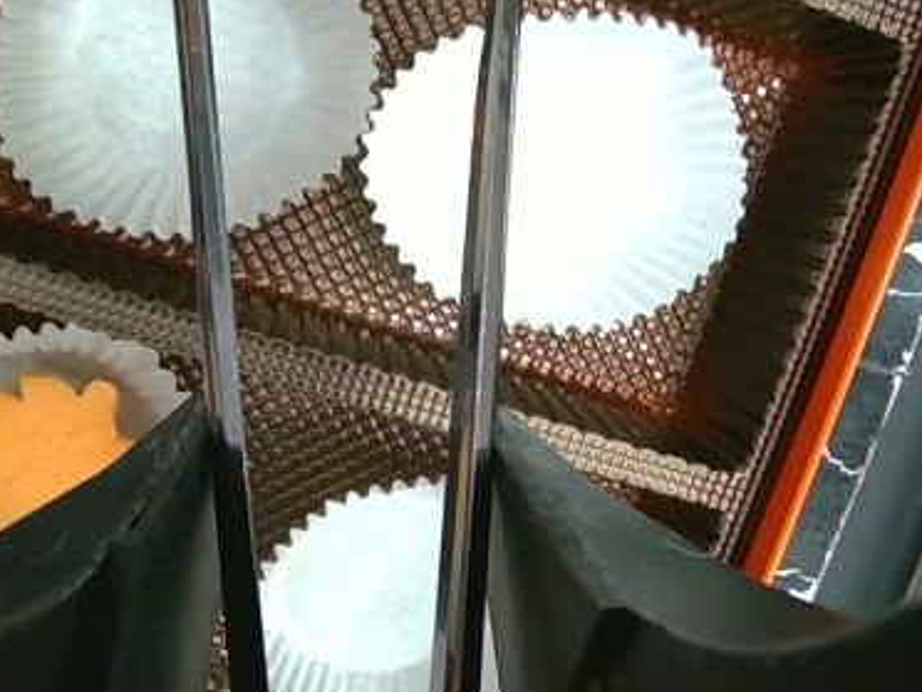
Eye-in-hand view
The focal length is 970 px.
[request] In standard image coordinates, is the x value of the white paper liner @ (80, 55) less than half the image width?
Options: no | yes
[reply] yes
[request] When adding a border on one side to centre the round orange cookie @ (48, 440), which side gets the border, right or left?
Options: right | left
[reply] left
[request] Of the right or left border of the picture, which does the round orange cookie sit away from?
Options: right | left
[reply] right
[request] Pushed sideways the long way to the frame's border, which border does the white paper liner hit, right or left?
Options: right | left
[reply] right
